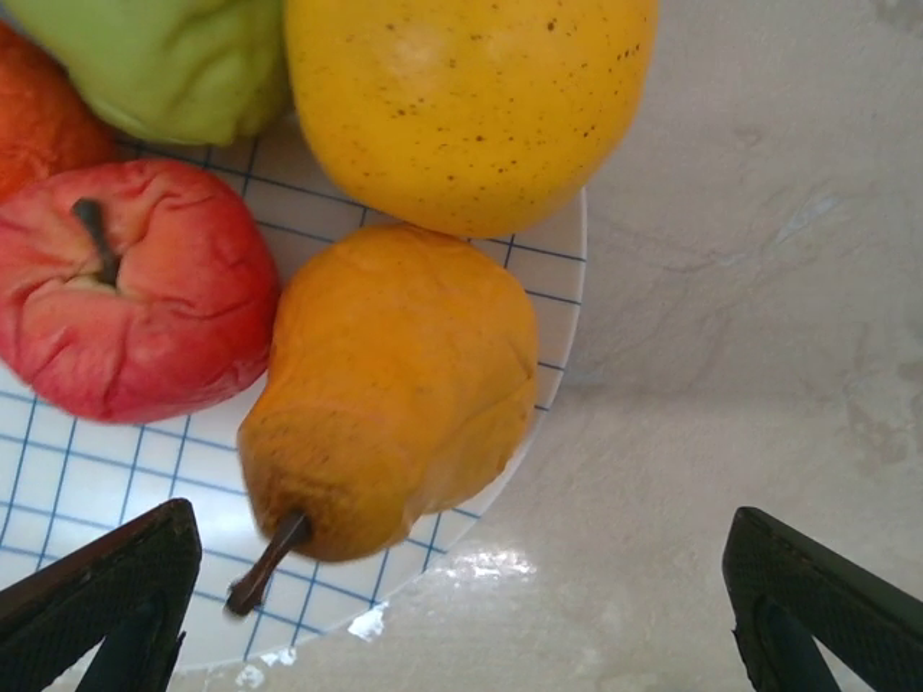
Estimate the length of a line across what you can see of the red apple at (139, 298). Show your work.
True size ≈ 5.6 cm
Opposite edges: (139, 160), (139, 423)
Size in the image = 423 - 160 = 263 px
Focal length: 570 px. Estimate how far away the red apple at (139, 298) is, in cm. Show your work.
Distance = focal length * true size / size in the image = 570 * 5.6 / 263 = 12.1 cm
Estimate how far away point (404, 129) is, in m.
0.10
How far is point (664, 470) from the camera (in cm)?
17.8
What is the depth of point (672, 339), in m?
0.18
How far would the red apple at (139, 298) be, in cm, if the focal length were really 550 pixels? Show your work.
Distance = focal length * true size / size in the image = 550 * 5.6 / 263 = 11.7 cm
